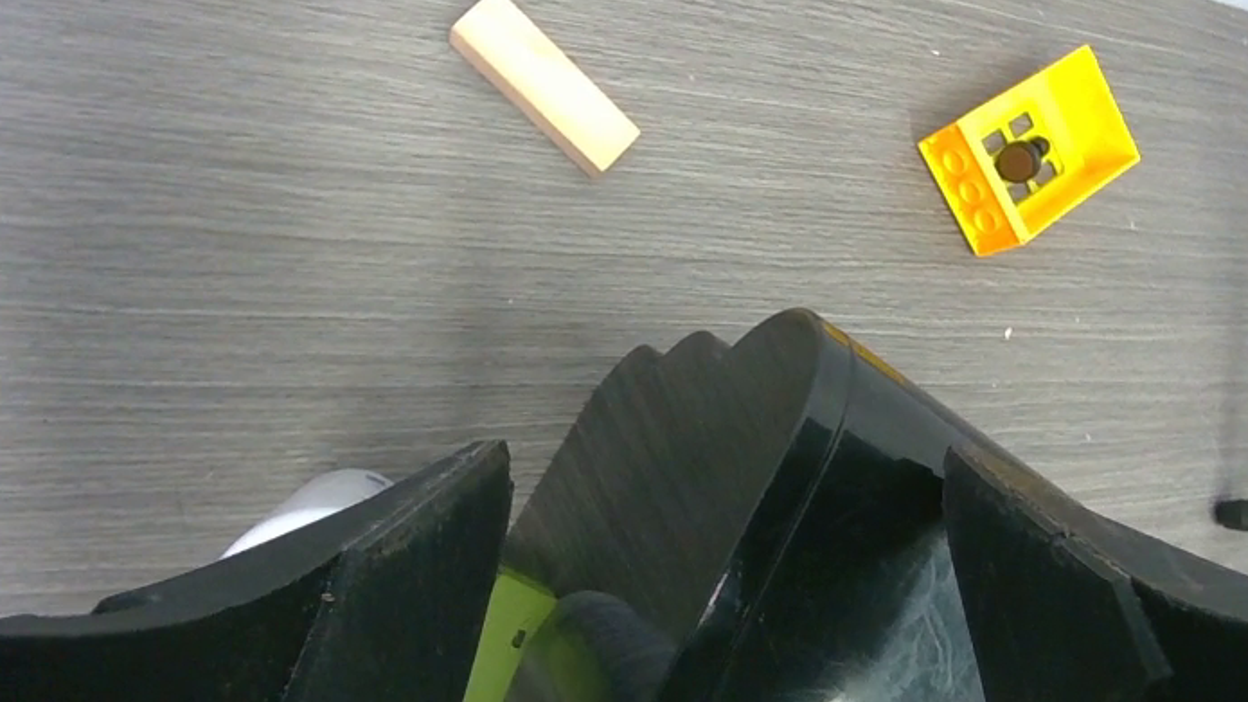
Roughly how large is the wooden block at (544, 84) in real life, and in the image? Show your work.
Actual size ≈ 7.5 cm
Edges: (469, 11), (619, 156)
Size in pixels = √((619 − 469)² + (156 − 11)²) = 209 px
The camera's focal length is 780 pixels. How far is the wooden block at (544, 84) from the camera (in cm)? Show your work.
Depth = focal length × actual size / size in pixels = 780 × 7.5 / 209 = 28.0 cm
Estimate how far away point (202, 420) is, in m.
0.259
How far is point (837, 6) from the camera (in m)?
0.365
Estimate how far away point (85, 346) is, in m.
0.247
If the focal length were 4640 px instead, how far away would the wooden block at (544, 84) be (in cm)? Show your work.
Depth = focal length × actual size / size in pixels = 4640 × 7.5 / 209 = 166.5 cm
